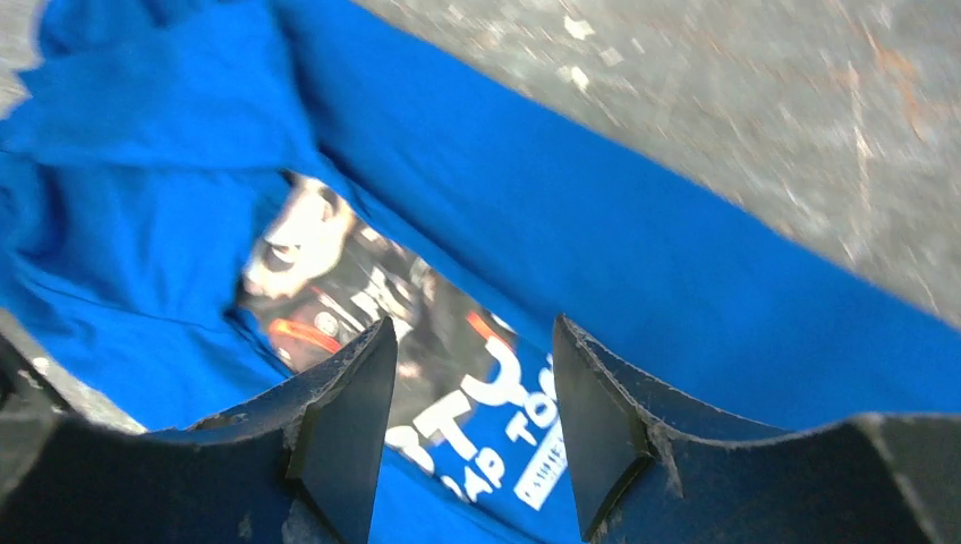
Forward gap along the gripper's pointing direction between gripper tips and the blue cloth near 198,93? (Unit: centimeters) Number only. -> 16.9
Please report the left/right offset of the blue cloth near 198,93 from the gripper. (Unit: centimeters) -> 15.5 left
